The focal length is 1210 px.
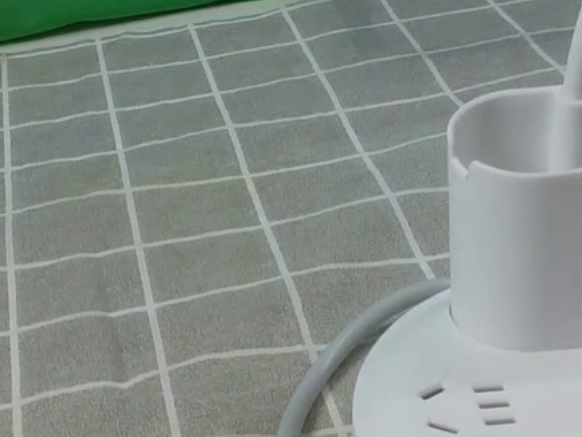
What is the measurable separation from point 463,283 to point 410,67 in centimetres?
22.9

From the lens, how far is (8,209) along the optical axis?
1.557 ft

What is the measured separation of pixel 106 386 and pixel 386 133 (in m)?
0.180

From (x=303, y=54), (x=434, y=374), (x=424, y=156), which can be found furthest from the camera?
(x=303, y=54)

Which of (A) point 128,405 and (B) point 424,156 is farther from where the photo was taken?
(B) point 424,156

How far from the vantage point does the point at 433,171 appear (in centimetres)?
47.3

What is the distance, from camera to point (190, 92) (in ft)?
1.798

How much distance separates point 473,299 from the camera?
0.335 m

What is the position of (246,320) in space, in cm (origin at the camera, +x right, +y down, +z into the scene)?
(-1.5, 3.4, 40.1)

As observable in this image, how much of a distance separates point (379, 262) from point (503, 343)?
3.78 inches

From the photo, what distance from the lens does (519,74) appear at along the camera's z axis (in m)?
0.535

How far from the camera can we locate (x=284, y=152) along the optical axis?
49.6cm

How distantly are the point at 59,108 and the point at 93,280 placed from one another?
0.465ft

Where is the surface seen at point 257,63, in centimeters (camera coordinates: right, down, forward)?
(-1.6, -7.2, 56.9)

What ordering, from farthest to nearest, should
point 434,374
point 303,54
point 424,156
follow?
1. point 303,54
2. point 424,156
3. point 434,374

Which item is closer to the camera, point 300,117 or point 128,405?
point 128,405

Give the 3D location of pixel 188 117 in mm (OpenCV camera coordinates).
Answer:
(-45, -44, 528)

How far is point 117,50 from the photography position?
593mm

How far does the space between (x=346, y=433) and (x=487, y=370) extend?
0.049m

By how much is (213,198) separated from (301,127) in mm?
63

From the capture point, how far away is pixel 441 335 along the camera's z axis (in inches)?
13.44

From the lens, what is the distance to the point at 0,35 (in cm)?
61.4

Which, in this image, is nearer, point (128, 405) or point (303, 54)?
point (128, 405)
